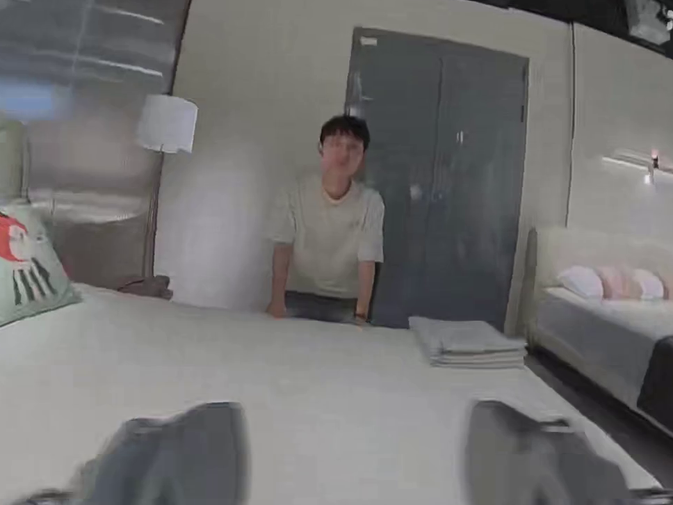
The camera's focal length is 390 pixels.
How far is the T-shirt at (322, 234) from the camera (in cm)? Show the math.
Real size ≈ 43.0 cm
Opposite edges: (269, 226), (381, 244)
Apparent size = sqrt((381 - 269)^2 + (244 - 226)^2) = 113 px
Depth = focal length * real size / apparent size = 390 * 43.0 / 113 = 148.4 cm
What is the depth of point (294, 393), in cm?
77.0
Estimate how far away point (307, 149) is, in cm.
279.7
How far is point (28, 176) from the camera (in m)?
1.287
